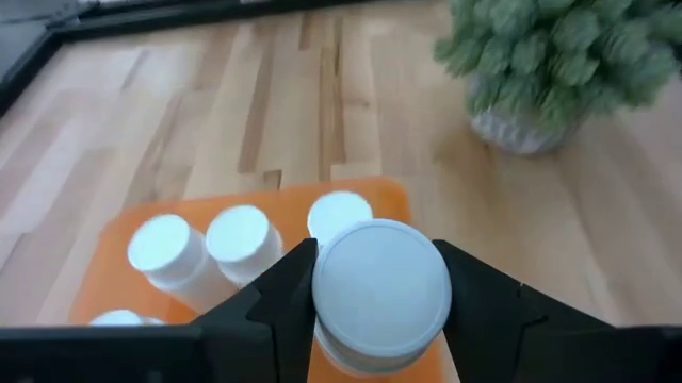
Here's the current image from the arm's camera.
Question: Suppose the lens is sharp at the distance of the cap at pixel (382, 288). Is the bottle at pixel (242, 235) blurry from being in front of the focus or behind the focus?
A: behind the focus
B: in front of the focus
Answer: A: behind the focus

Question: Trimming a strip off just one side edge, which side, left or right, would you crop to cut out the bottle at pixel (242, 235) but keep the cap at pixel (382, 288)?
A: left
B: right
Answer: A: left

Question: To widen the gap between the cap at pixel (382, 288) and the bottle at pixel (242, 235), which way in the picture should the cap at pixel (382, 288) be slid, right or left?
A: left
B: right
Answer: B: right

